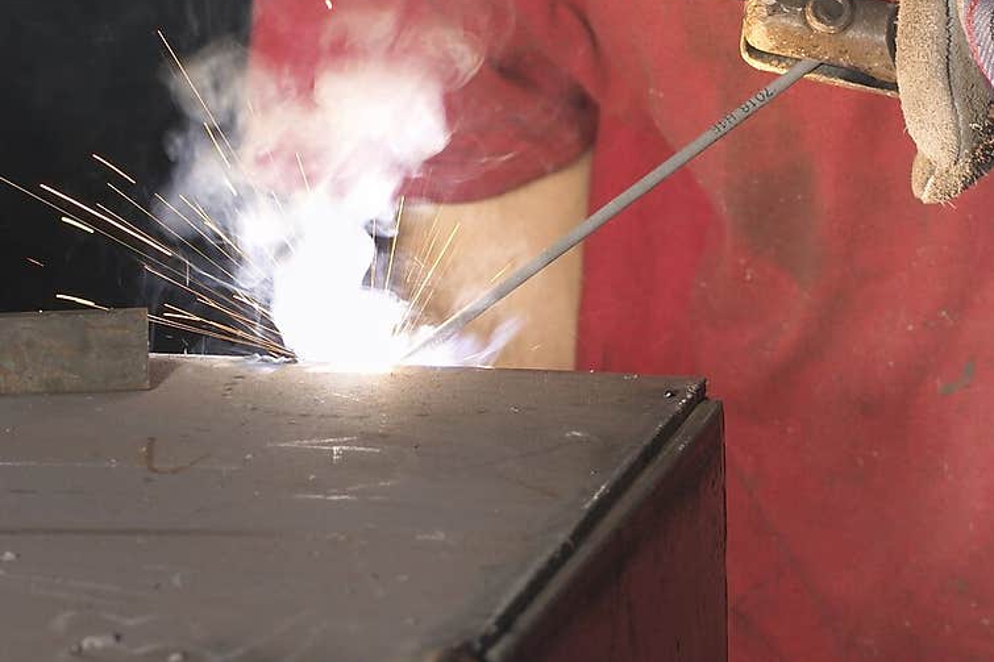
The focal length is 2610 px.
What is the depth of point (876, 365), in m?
1.259
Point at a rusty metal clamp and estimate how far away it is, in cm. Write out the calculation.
Pixel: (822, 34)
Endpoints: (744, 13), (894, 53)
Apparent span = sqrt((894 - 744)^2 + (53 - 13)^2) = 155 px
Physical span ≈ 6.3 cm
Depth = focal length * physical span / apparent span = 2610 * 6.3 / 155 = 106.1 cm
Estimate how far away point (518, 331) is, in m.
1.422
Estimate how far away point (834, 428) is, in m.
1.280
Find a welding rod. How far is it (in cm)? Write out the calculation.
Pixel: (610, 212)
Endpoints: (400, 363), (815, 62)
Apparent span = sqrt((815 - 400)^2 + (363 - 62)^2) = 513 px
Physical span ≈ 22.5 cm
Depth = focal length * physical span / apparent span = 2610 * 22.5 / 513 = 114.5 cm
